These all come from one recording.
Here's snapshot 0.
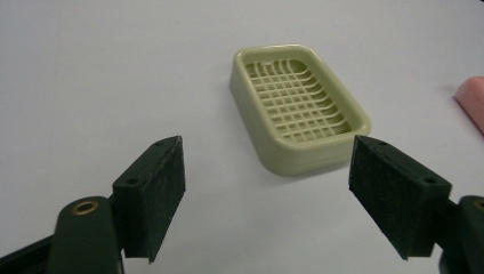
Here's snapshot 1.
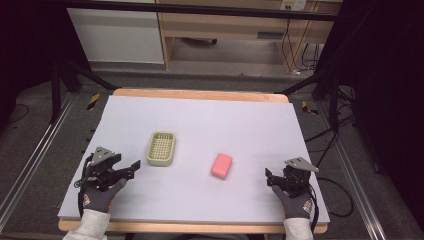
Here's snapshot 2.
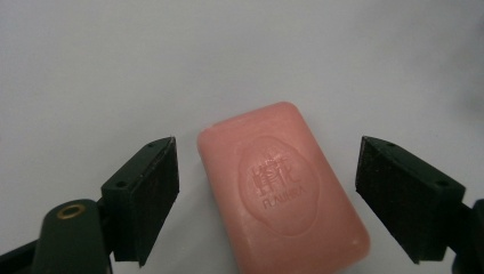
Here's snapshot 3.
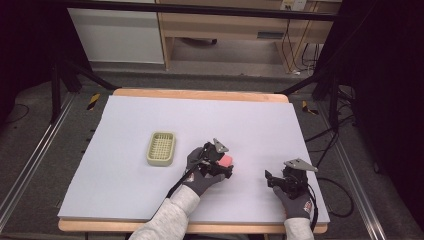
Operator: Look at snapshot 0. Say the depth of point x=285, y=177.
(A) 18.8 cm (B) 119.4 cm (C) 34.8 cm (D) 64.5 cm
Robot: A
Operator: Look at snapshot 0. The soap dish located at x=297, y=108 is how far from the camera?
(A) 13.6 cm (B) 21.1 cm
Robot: B
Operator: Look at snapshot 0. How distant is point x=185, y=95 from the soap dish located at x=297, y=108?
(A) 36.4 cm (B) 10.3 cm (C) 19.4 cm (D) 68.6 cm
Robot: B
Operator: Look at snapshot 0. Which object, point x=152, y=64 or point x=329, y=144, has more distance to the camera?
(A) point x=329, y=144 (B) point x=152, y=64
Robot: B
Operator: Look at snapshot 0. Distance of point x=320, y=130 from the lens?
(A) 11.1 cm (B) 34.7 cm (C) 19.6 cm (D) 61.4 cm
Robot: C
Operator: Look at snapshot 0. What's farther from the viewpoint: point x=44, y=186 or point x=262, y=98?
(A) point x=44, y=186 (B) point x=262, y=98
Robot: B
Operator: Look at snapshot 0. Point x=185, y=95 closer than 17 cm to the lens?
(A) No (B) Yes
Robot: A
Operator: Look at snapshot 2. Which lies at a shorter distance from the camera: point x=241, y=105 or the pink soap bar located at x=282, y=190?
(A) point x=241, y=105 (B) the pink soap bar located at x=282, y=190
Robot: B
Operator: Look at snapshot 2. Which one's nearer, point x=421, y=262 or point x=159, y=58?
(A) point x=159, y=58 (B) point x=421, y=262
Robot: B
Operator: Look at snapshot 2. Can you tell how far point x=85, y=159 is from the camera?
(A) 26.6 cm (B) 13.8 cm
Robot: B
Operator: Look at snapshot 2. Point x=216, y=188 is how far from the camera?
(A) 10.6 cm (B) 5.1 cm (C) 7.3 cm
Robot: A
